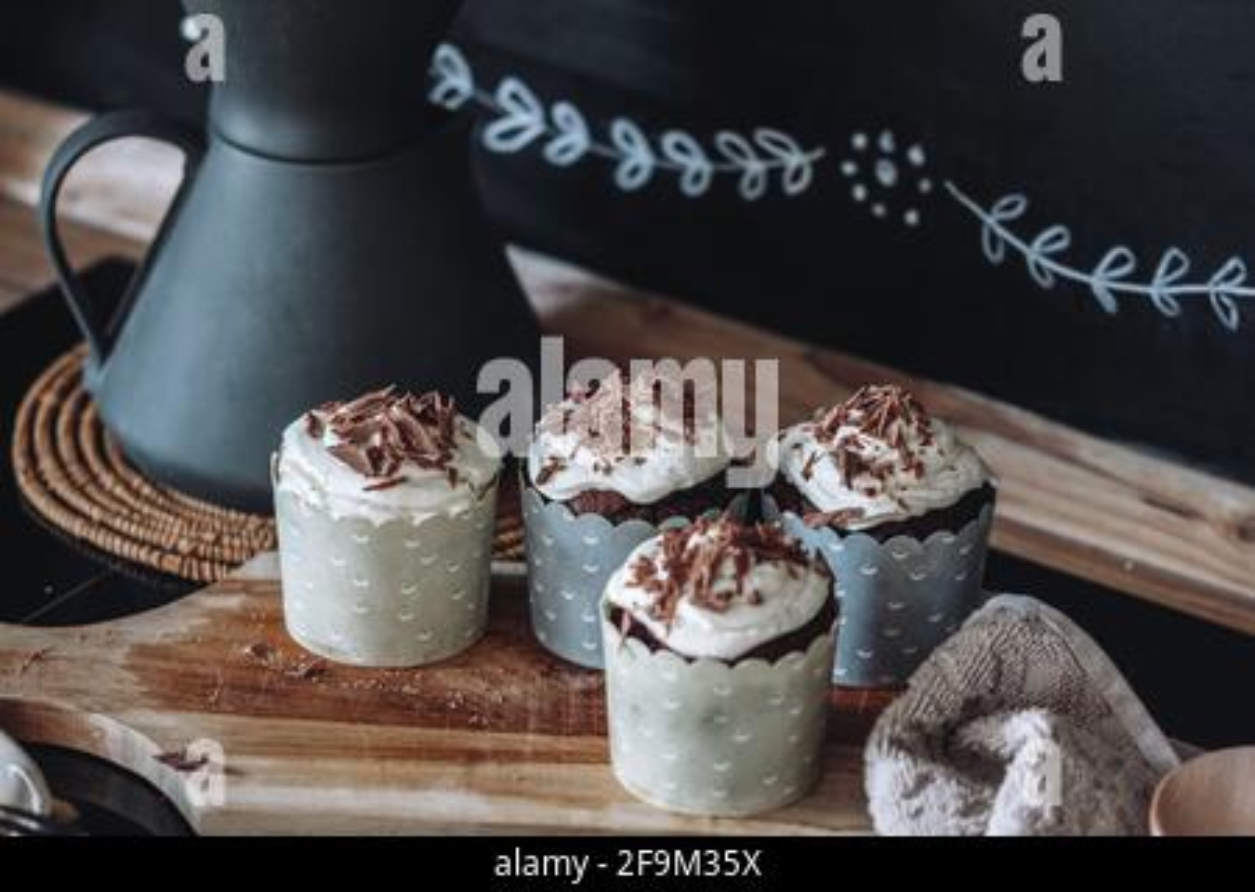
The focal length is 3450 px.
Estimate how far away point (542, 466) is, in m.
1.080
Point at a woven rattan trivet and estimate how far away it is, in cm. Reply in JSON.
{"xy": [138, 505], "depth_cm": 118.9}
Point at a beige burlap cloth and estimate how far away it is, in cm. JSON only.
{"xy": [1016, 737], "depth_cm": 102.3}
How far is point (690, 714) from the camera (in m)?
1.010
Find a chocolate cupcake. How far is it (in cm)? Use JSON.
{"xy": [888, 525], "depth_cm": 105.9}
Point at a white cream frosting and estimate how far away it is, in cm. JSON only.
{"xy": [391, 503], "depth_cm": 106.3}
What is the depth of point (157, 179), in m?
1.407
